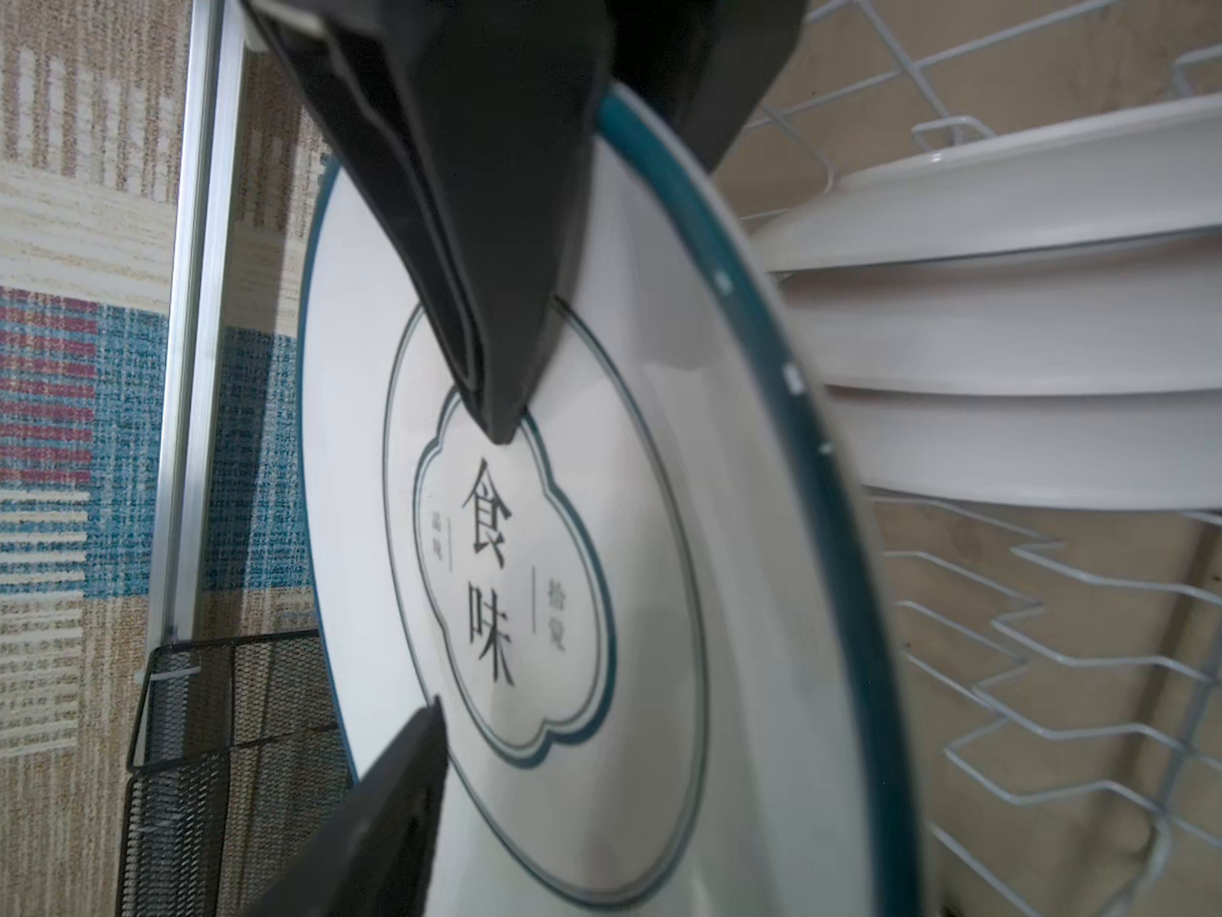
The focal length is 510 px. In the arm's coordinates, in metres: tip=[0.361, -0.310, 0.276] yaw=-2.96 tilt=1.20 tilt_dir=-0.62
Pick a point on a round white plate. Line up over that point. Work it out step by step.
Round white plate: pixel (613, 581)
Going straight down, the gripper lands at: (588, 738)
Gap right in the image ~ 0.017 m
Gap up in the image ~ 0.026 m
Image right, in the arm's axes = (cos(yaw), sin(yaw)) = (cos(-2.96), sin(-2.96)) = (-0.984, -0.181)
Image up, in the arm's axes = (-sin(yaw), cos(yaw)) = (0.181, -0.984)
Move = gap right * image right + gap up * image up = 0.017 * (-0.984, -0.181) + 0.026 * (0.181, -0.984) = (-0.012, -0.029) m
Goal = tip + move = (0.361, -0.310) + (-0.012, -0.029) = (0.349, -0.339) m
Distance to move = sqrt((-0.012)**2 + (-0.029)**2) = 0.031 m
Lined up before the move (within 0.02 m)? 0.031 >= 0.02, so no
